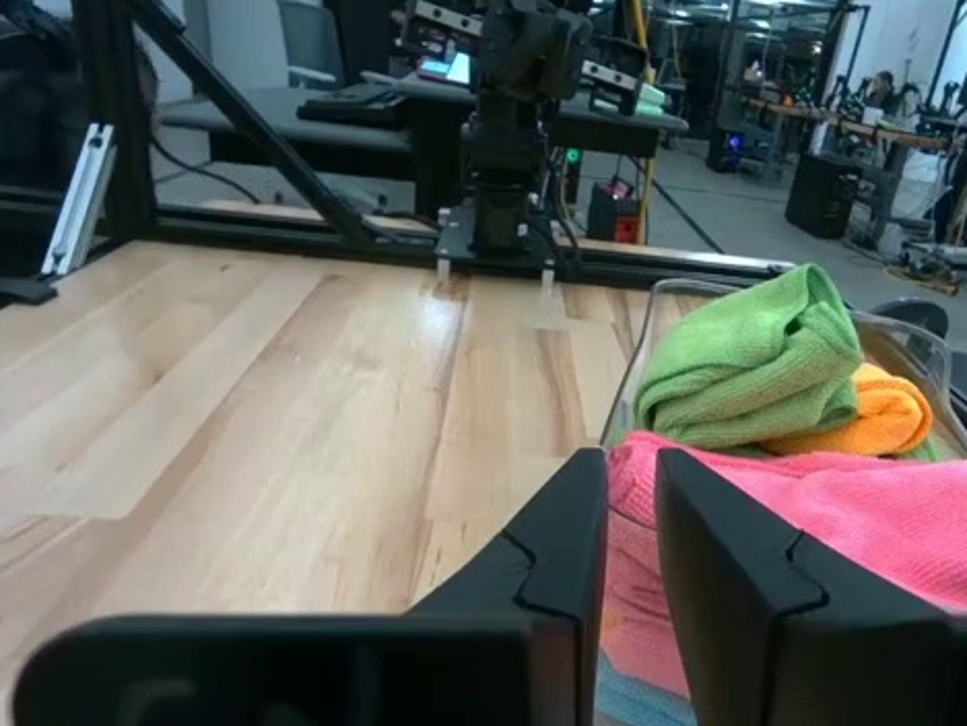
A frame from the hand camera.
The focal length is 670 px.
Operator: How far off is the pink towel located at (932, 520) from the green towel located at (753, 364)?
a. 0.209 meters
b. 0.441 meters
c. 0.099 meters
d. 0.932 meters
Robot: c
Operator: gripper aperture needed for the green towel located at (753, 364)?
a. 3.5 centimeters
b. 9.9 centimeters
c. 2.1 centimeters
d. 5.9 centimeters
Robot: b
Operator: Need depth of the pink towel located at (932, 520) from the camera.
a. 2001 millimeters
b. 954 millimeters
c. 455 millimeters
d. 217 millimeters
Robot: d
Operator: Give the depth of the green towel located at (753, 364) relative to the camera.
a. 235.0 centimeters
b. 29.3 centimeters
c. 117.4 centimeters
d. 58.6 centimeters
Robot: b
